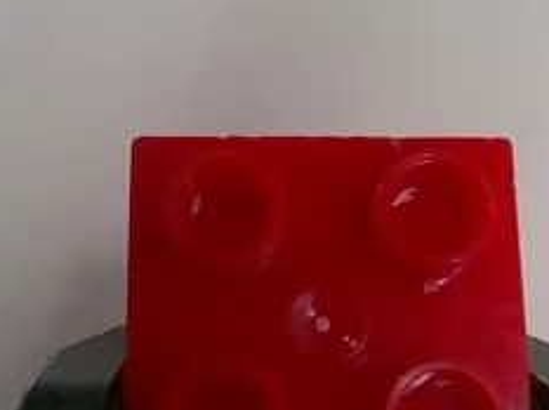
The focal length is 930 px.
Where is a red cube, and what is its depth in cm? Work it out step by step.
Position in the image: (321, 335)
Edge pixels: (128, 333), (526, 333)
Span in the image = 526 - 128 = 398 px
True span: about 3.2 cm
Distance = focal length * true span / span in the image = 930 * 3.2 / 398 = 7.5 cm
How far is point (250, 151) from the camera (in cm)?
7.8
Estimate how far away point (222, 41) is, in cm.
12.2
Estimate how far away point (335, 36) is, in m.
0.122
